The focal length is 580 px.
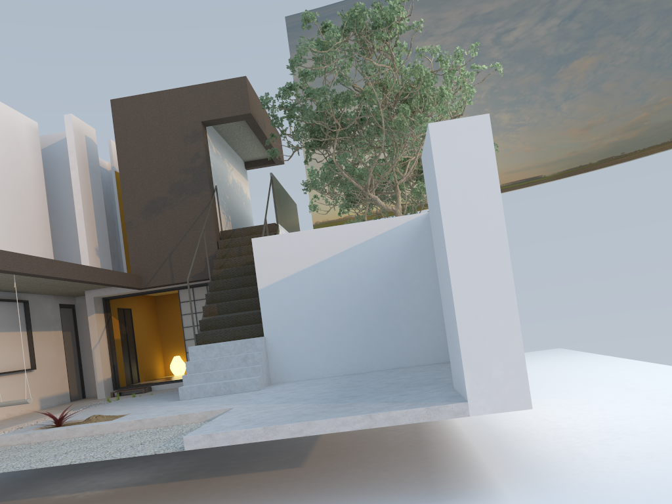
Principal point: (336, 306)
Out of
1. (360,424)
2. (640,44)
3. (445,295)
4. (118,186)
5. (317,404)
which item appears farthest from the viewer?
(640,44)

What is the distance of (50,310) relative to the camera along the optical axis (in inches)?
452

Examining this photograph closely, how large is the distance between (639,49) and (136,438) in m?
19.2

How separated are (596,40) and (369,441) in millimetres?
17621

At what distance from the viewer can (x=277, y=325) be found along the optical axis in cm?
879

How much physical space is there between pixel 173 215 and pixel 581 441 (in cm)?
835

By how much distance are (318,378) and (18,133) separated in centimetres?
784

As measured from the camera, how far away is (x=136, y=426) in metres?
6.47

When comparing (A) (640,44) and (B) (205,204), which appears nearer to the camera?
(B) (205,204)

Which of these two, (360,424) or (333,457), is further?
(333,457)

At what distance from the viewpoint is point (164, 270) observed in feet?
36.7

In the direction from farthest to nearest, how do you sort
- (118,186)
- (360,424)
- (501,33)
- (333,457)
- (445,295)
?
(501,33), (118,186), (333,457), (445,295), (360,424)

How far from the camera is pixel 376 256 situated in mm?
8688

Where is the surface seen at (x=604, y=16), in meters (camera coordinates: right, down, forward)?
(8.67, -9.38, 18.75)

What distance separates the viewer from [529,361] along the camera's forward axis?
1446cm

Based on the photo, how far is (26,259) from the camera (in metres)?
7.69

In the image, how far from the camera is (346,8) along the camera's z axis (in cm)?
2311

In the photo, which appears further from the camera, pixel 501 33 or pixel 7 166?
pixel 501 33

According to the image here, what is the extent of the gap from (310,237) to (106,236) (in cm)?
596

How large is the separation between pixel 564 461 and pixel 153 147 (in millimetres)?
9368

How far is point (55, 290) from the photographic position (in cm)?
1092

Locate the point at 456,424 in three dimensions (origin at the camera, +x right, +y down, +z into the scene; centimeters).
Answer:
(158, 155, 760)

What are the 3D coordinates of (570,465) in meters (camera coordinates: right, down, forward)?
(2.06, 1.39, 5.09)
